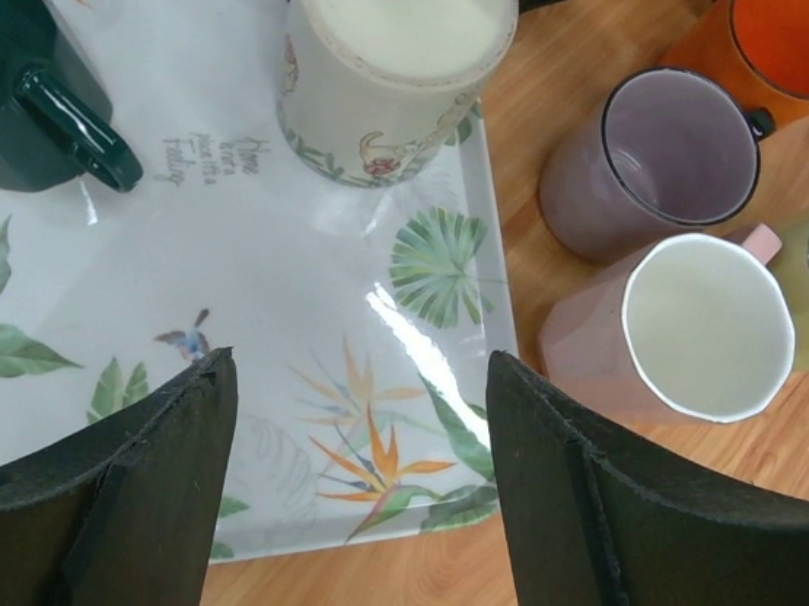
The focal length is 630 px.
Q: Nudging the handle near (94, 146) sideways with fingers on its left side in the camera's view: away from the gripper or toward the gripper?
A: toward the gripper
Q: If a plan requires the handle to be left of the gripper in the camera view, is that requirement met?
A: yes
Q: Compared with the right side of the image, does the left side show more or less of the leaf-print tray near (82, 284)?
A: more
